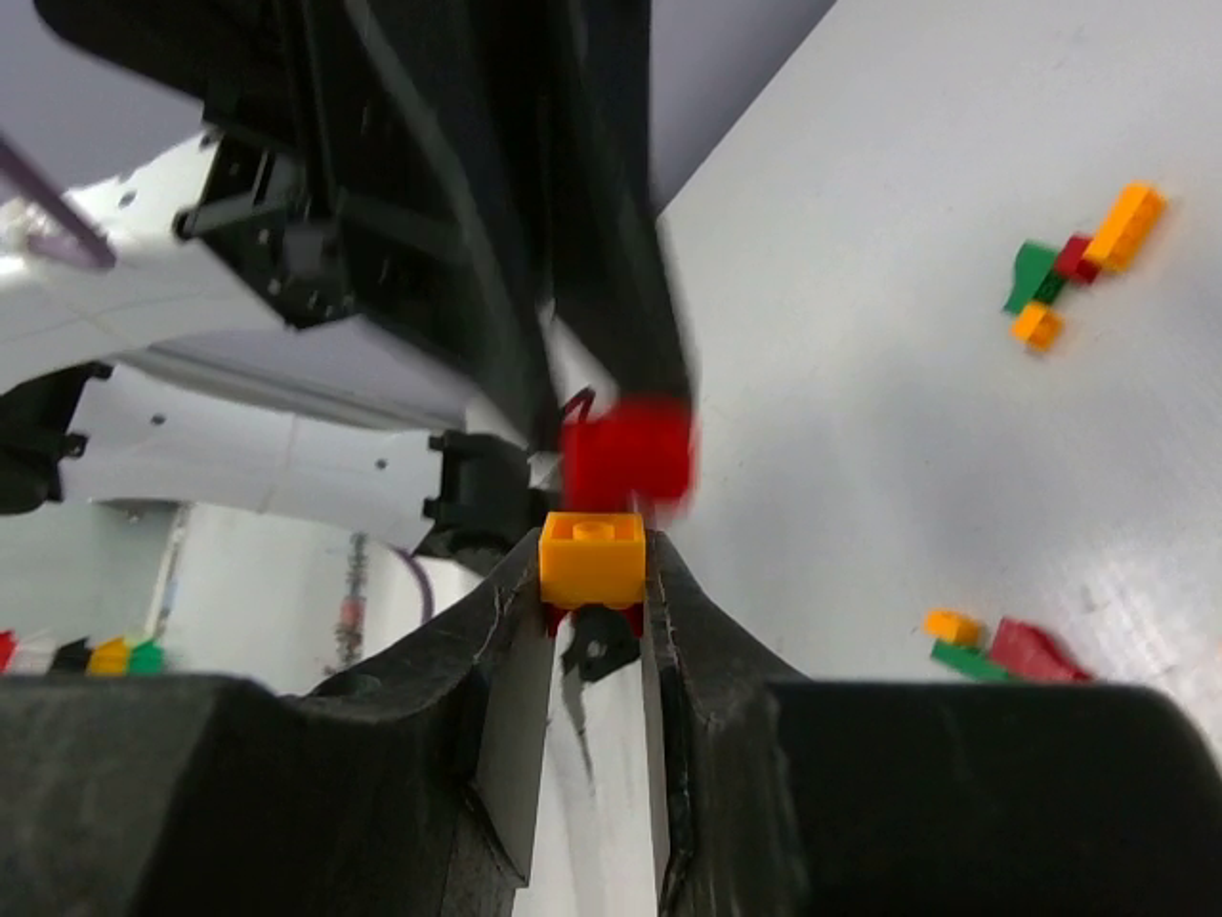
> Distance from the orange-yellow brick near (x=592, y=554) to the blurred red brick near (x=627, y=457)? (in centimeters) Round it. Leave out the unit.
2
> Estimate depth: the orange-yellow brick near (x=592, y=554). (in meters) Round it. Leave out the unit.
0.12
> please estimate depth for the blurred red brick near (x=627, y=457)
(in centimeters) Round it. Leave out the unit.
11
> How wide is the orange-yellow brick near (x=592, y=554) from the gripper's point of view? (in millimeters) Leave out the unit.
16
